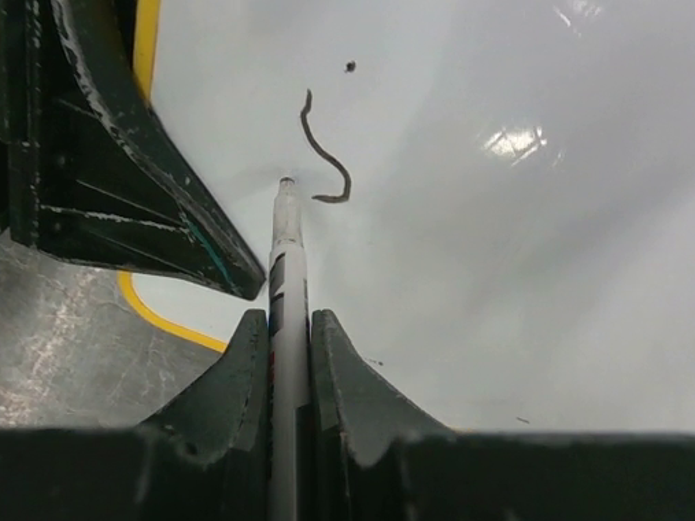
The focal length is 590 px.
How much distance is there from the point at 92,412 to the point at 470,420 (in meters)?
0.168

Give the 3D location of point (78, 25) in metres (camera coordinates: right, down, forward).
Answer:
(-0.066, -0.058, 0.139)

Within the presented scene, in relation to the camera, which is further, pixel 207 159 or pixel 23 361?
pixel 23 361

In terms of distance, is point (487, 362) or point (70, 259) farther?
point (487, 362)

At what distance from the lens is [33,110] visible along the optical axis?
15.4cm

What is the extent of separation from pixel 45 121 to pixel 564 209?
15.0 cm

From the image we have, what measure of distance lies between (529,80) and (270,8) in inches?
2.69

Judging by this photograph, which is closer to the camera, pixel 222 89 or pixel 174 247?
pixel 222 89

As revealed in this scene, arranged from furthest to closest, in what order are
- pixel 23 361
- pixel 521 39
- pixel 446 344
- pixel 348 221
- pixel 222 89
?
pixel 23 361
pixel 446 344
pixel 348 221
pixel 222 89
pixel 521 39

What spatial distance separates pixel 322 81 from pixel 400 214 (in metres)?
0.049

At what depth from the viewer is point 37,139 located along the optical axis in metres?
0.161

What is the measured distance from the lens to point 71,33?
0.453 ft

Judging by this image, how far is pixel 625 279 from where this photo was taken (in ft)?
0.619

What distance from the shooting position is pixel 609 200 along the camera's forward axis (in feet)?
0.563

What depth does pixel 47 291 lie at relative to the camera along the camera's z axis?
0.849 feet

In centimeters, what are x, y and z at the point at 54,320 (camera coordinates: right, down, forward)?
(-13.4, 2.7, 25.9)

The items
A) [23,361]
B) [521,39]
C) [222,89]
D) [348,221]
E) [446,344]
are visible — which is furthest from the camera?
[23,361]

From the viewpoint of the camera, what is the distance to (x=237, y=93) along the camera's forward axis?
0.553 feet

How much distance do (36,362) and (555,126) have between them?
23.4 centimetres

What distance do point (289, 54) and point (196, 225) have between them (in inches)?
2.65

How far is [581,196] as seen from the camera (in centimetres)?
17.2

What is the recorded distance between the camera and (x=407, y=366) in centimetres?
23.6

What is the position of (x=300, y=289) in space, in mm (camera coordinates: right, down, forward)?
(-12, 7, 146)
